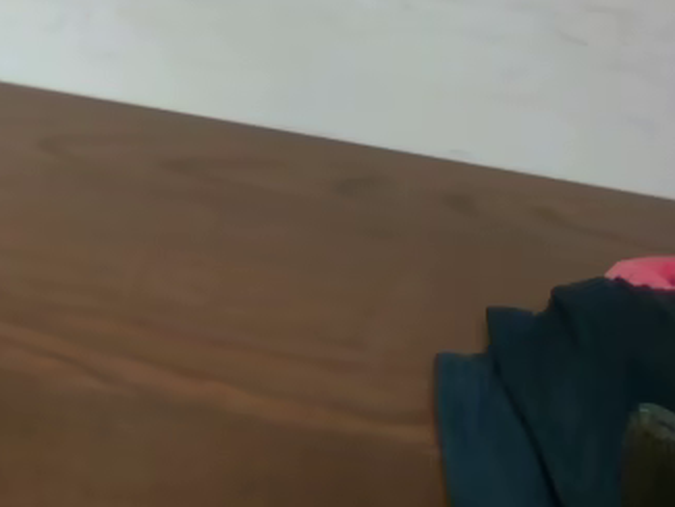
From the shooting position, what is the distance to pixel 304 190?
523mm

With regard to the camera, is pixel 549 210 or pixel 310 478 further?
pixel 549 210

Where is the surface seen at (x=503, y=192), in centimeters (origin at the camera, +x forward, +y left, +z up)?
(58.1, -13.9, 5.2)

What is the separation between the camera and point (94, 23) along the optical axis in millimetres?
558

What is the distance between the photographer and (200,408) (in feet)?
1.054

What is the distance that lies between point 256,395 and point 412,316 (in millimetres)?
118

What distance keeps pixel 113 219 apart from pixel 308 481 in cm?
23.3

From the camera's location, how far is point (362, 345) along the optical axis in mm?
382

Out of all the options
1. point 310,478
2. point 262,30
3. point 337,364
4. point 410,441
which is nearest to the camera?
point 310,478

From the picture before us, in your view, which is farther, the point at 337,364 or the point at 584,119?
the point at 584,119

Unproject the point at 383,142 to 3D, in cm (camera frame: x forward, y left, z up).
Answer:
(61.0, -4.0, 10.1)

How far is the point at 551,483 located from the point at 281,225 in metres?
0.240

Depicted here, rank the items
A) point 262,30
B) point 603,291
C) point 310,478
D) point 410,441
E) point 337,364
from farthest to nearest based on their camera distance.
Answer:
1. point 262,30
2. point 603,291
3. point 337,364
4. point 410,441
5. point 310,478

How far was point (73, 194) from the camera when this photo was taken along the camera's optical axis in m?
0.459

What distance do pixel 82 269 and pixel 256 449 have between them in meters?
0.163

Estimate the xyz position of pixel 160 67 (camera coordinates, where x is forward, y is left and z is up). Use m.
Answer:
(0.577, 0.156, 0.164)

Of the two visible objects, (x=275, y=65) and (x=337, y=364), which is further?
(x=275, y=65)

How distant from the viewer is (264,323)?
383 millimetres

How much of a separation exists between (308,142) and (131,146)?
0.156 metres

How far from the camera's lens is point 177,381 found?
33.4 centimetres

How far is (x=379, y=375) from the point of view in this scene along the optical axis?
36.4cm

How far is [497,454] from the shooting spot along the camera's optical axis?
32.9 cm
